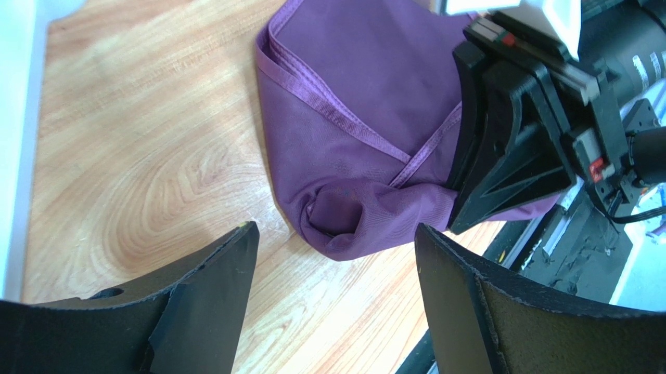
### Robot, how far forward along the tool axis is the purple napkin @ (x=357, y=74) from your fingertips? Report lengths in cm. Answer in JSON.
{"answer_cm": 13}

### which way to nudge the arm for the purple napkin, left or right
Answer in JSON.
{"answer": "right"}

